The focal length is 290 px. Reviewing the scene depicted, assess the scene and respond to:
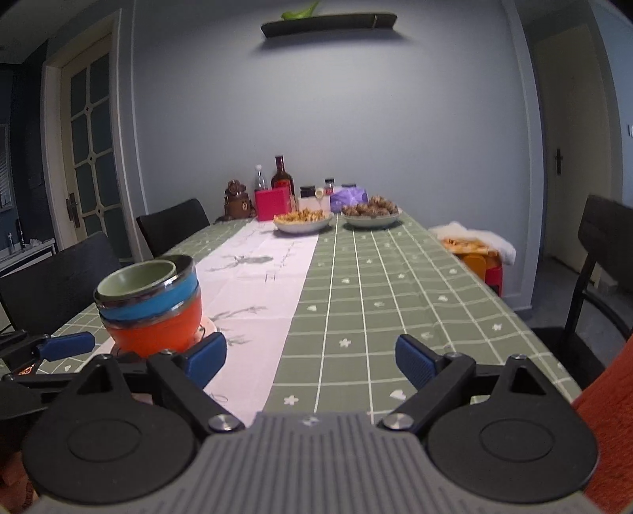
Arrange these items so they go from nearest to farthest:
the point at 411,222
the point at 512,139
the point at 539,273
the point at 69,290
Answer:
the point at 69,290 → the point at 411,222 → the point at 512,139 → the point at 539,273

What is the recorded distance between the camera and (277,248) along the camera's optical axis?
76.6cm

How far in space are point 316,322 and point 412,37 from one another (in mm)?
1428

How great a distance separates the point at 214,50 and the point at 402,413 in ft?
5.306

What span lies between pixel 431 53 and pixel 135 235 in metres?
1.844

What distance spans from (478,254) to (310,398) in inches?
39.45

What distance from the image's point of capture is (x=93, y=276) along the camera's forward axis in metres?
0.664

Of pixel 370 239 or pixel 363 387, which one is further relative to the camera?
pixel 370 239

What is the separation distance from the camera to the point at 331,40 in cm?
108.8

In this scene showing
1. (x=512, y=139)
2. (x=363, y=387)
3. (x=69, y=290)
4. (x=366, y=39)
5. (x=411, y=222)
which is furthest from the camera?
(x=512, y=139)

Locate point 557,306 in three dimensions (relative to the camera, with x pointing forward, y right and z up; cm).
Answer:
(149.8, 167.9, -27.0)

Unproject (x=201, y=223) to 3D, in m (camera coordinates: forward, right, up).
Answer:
(1.222, -0.483, 0.189)

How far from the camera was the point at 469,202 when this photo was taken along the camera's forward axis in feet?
4.293

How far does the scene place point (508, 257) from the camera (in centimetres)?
103.3

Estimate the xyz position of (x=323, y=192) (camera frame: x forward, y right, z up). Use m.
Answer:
(1.239, 0.045, 0.318)

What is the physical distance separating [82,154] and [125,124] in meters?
0.579

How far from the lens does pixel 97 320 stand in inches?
17.88

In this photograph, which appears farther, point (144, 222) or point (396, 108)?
point (396, 108)

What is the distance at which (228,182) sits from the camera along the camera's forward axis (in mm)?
1350

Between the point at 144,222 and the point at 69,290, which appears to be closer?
the point at 69,290

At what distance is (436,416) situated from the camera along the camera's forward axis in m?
0.064

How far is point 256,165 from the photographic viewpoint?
1.317 metres

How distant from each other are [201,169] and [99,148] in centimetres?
88.1
